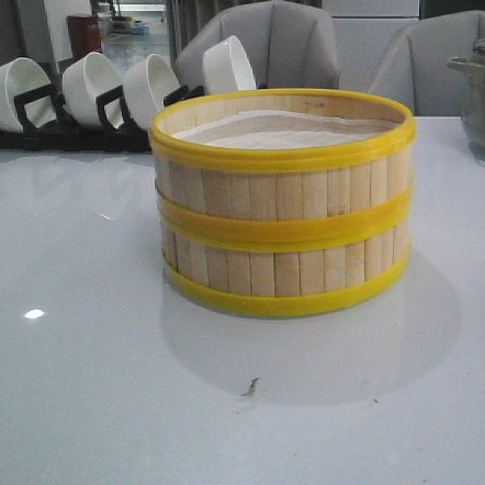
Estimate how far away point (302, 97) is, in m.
0.55
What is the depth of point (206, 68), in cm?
73.3
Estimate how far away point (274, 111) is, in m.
0.56
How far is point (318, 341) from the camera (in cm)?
38.1
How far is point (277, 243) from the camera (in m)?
0.38
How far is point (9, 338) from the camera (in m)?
0.38
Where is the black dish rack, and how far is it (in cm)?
(42, 127), 82.9 cm
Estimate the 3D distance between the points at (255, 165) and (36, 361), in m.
0.20
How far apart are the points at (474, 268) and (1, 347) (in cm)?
37.2
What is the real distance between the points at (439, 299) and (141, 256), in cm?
27.1
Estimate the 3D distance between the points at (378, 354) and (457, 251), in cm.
17.1
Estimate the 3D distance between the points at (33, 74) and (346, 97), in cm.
55.4
